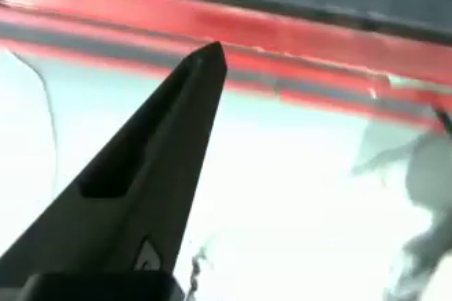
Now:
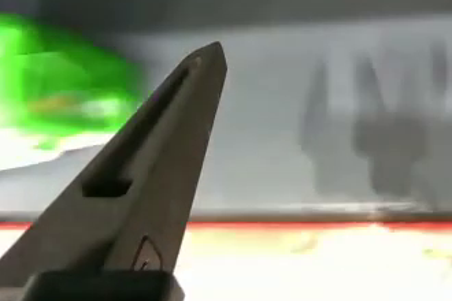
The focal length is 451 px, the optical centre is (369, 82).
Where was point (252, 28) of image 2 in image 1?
out of view
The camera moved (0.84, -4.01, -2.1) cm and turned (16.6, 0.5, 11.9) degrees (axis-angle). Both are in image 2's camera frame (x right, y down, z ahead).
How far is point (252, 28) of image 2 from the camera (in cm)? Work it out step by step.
Match in image 1: out of view, so can't triangulate
Depth by eye ≈ 33.9 cm
